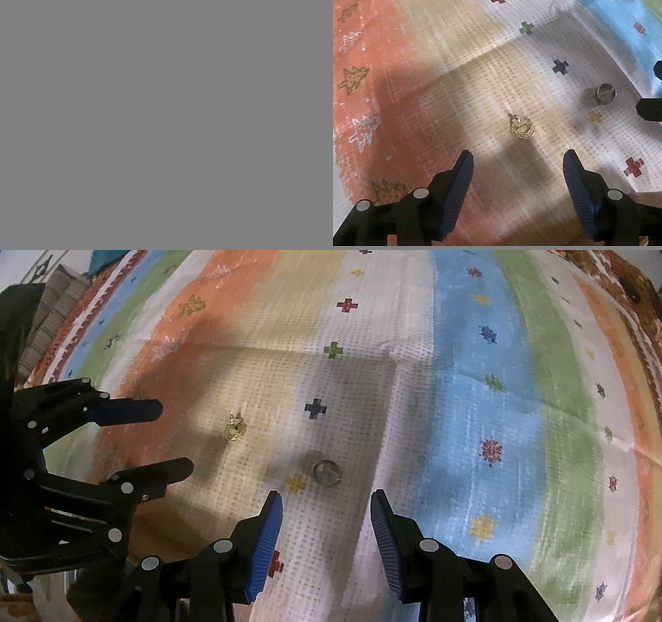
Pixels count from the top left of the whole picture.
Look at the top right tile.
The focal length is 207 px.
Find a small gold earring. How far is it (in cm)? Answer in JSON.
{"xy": [521, 127], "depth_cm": 16.7}
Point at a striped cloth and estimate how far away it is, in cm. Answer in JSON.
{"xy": [434, 24], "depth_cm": 20.3}
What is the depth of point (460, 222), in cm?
13.3
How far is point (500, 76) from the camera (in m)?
0.18
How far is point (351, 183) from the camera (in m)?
0.13
